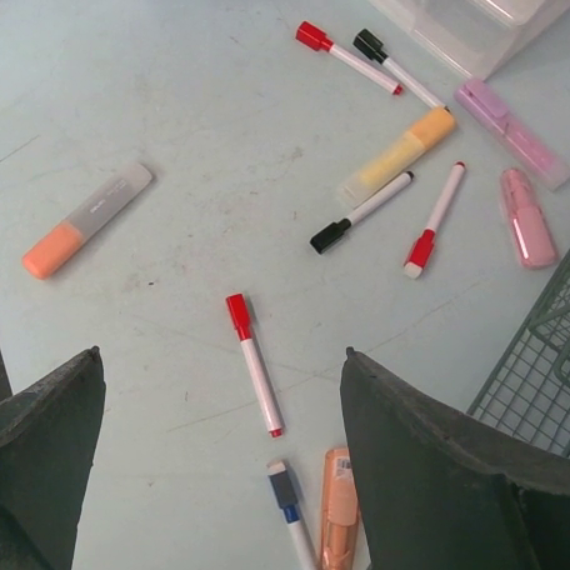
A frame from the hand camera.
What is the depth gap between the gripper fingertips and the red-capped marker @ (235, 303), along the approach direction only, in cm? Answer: 16.4 centimetres
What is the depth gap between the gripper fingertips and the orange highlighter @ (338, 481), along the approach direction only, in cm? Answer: 5.1 centimetres
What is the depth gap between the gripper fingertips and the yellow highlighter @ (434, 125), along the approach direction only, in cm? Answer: 30.5 centimetres
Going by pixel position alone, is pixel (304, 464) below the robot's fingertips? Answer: yes
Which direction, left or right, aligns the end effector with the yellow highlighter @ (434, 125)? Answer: right
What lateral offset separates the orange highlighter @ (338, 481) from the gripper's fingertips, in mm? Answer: right by 76 millimetres
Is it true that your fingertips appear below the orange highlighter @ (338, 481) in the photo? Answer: no
